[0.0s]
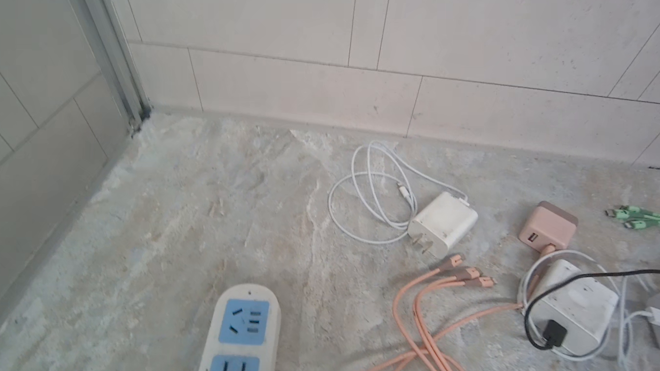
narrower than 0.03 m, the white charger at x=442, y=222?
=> no
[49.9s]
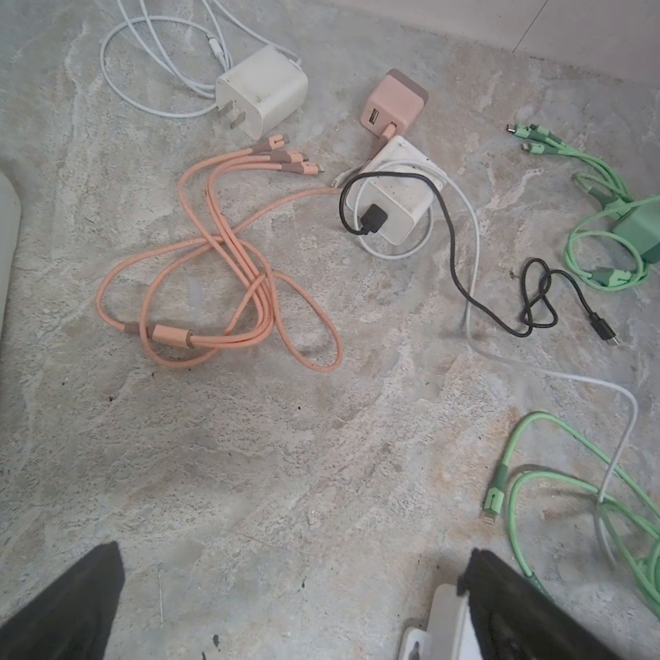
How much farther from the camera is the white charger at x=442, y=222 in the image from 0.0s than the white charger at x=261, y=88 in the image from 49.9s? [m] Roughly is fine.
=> 0.06 m
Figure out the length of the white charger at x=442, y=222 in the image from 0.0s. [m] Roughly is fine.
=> 0.07 m
